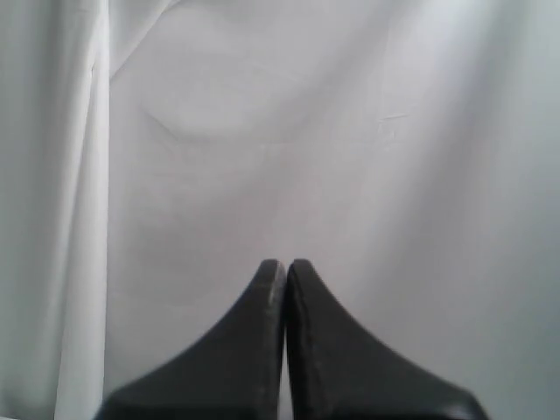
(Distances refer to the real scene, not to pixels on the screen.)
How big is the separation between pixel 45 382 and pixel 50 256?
211 mm

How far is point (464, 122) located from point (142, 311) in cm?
53.9

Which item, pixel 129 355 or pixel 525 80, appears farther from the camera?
pixel 129 355

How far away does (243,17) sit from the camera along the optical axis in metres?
0.570

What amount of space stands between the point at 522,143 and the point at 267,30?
34.7 centimetres

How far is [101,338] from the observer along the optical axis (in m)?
0.691

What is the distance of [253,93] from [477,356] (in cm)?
46.5

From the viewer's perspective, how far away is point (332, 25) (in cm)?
55.0

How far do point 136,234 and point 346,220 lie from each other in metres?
0.317

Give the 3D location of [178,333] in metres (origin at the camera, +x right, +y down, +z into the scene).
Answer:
(-0.155, 0.220, 0.674)

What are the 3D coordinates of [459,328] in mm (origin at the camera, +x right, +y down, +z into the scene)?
(242, 182, 581)

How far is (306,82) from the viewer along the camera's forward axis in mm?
570

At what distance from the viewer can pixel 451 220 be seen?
0.558m

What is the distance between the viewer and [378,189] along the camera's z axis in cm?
57.5

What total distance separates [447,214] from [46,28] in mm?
565

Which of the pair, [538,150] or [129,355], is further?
[129,355]

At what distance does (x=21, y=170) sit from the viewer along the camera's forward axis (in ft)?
1.959

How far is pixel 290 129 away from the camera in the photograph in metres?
0.586

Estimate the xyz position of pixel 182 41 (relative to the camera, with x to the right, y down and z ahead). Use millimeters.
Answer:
(-131, -206, 590)

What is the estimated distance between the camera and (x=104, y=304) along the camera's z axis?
26.90 inches
